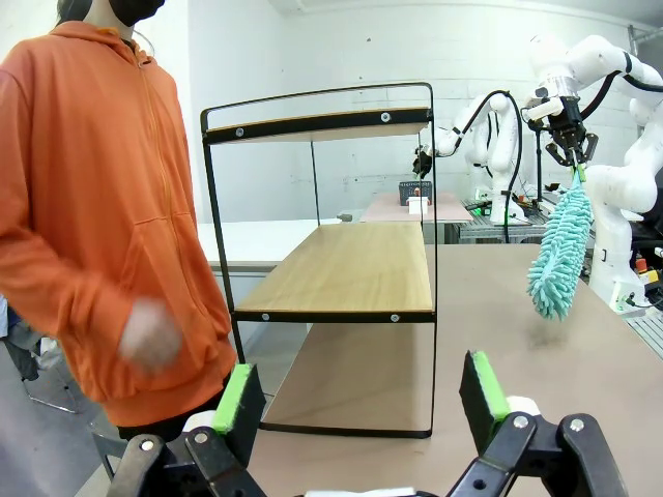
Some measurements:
The straight-line distance between the shelf at (x=352, y=268) and pixel (x=491, y=358) is 0.26 m.
The scene depth at pixel (x=250, y=29) is 2.35 m.
Seen from the camera, of the shelf at (x=352, y=268) and pixel (x=409, y=23) the further one is pixel (x=409, y=23).
In terms of distance to the camera, between pixel (x=589, y=89) and pixel (x=491, y=358) the larger belongs to pixel (x=589, y=89).
By my estimate, pixel (x=368, y=410) is 0.44 m from the camera.
